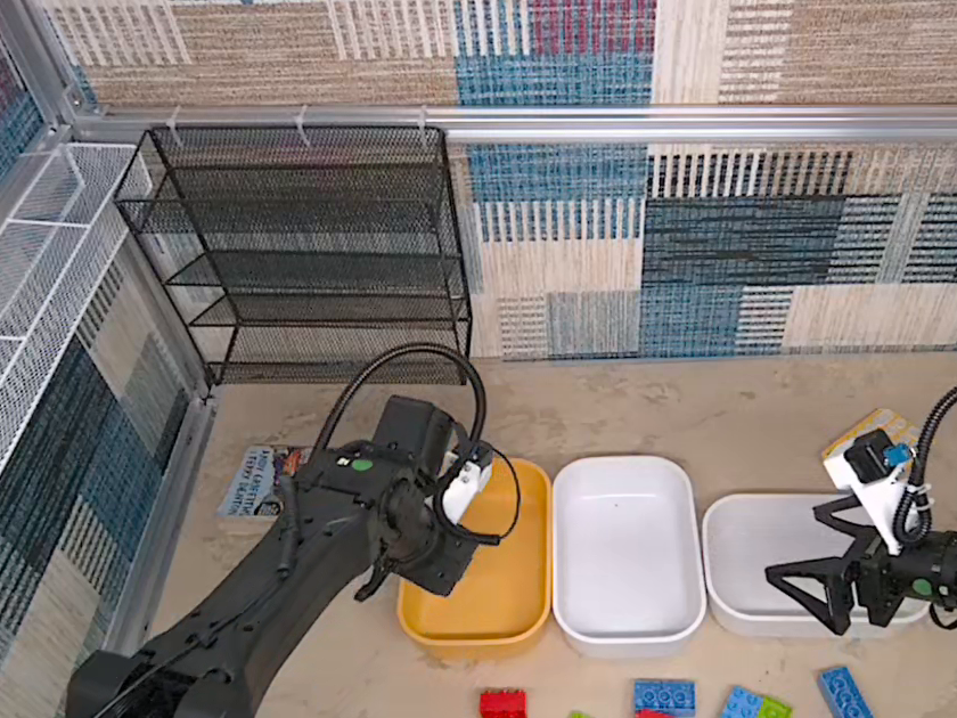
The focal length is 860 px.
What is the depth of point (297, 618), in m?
0.544
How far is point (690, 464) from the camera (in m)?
1.118
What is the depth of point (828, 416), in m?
1.191
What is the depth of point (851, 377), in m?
1.227
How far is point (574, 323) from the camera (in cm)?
122.9
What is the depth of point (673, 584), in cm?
99.9
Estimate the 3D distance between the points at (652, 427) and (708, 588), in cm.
30.4
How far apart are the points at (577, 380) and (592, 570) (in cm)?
31.3
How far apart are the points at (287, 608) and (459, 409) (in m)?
0.676
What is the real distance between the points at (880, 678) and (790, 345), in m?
0.531
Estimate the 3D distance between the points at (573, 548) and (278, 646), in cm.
54.2
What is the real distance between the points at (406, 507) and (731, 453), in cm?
57.2
